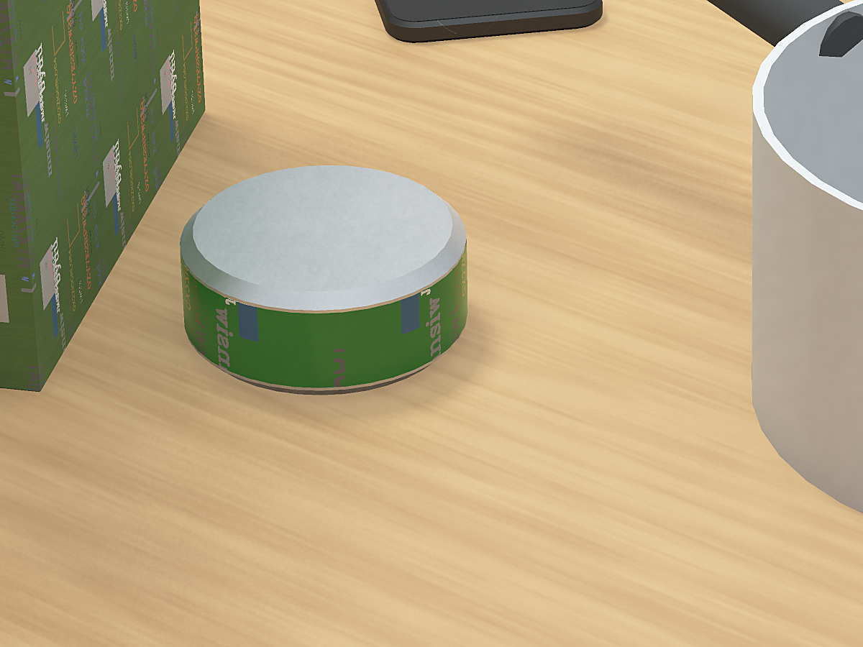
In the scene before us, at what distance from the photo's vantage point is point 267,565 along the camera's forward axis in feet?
3.148

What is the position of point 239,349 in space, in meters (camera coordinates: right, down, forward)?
(-0.056, 0.008, 1.031)

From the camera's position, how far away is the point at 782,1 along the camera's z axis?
3.411 feet

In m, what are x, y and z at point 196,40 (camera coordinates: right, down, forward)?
(-0.078, -0.094, 1.172)

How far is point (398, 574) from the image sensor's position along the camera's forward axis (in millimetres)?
955

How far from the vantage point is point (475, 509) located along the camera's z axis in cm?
98.1

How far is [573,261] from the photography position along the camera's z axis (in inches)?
43.31

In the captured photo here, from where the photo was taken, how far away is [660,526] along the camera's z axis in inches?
38.29

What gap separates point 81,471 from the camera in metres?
1.001

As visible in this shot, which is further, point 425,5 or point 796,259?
point 425,5

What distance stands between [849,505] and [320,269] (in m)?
0.169

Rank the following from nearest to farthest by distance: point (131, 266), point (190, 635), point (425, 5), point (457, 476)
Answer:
point (190, 635), point (457, 476), point (131, 266), point (425, 5)

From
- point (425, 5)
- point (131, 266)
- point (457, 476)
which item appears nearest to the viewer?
point (457, 476)

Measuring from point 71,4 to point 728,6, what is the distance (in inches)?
7.66

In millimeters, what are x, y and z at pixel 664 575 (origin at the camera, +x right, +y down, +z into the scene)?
(62, 68, 952)

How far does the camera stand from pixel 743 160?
1155 mm

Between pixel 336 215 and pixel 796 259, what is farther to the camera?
pixel 336 215

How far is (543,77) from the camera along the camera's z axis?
1.209 m

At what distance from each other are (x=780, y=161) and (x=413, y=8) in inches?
12.15

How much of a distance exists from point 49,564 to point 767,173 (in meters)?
0.223

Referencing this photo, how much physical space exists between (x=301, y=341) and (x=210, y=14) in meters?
0.266

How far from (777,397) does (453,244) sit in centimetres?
11.2

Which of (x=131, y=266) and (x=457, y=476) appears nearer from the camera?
(x=457, y=476)
